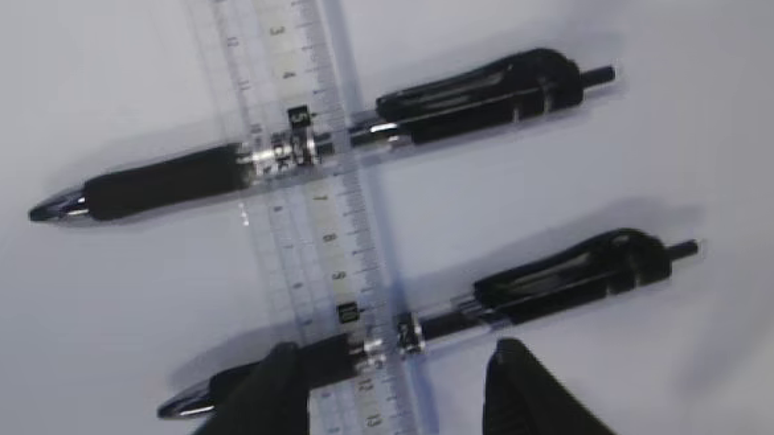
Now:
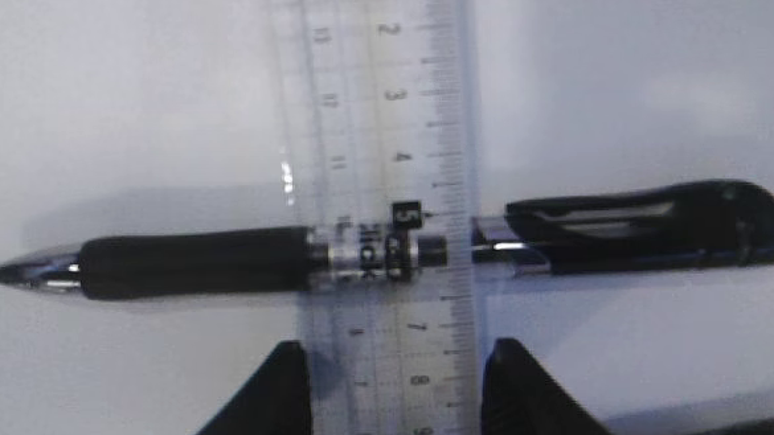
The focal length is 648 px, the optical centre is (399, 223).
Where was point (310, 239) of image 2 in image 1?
[238, 151]
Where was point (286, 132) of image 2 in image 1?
[209, 75]
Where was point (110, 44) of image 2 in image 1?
[75, 35]
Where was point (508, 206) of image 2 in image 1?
[377, 100]
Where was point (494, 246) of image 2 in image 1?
[370, 130]
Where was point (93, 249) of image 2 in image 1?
[92, 184]
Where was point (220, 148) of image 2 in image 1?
[165, 96]
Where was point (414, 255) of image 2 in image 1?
[311, 147]
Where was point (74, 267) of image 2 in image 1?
[82, 199]
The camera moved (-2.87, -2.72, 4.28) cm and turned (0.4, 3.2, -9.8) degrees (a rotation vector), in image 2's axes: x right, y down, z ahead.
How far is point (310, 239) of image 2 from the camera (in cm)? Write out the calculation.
In image 1: (238, 151)
Lens distortion: small
With the camera's turn undone = (238, 151) rotated by (-0.4, -3.2, 9.8) degrees = (214, 125)
Disparity in y = 125 − 239 = -114 px
Pixels from centre = 125 − 223 = -98 px
Depth = (focal length × move down − pixels from centre × move ahead) ÷ disparity = (648 × (-2.72) − (-98) × 4.28) ÷ (-114) = (-1762.56 − (-419.44)) ÷ (-114) = -1343.12 ÷ (-114) = 11.8 cm
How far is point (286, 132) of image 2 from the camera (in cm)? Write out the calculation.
In image 1: (209, 75)
Lens distortion: small
With the camera's turn undone = (209, 75) rotated by (-0.4, -3.2, 9.8) degrees = (198, 44)
Disparity in x = 198 − 286 = -88 px
Pixels from centre = 198 − 399 = -201 px
Depth = (focal length × move right − pixels from centre × move ahead) ÷ disparity = (648 × (-2.87) − (-201) × 4.28) ÷ (-88) = (-1859.76 − (-860.28)) ÷ (-88) = -999.48 ÷ (-88) = 11.4 cm
